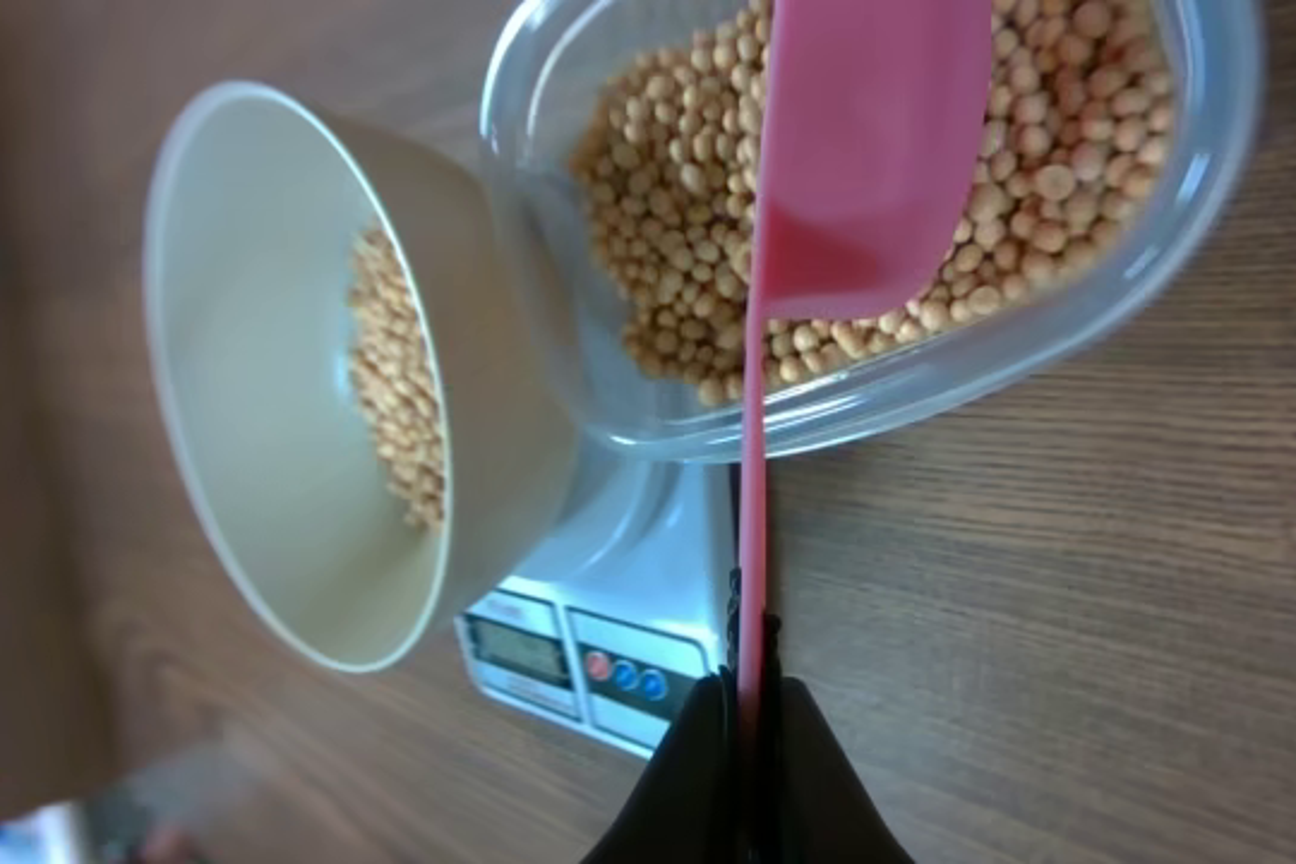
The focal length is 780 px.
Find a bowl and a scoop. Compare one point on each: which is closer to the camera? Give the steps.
Bowl: pixel (277, 176), depth ≈ 24.2 cm
Scoop: pixel (882, 61), depth ≈ 11.3 cm
Comparison: 11.3 < 24.2
Answer: scoop
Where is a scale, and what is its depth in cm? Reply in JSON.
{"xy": [594, 637], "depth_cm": 28.9}
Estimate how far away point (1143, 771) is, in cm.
20.2
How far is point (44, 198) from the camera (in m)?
0.629
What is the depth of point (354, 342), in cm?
29.4
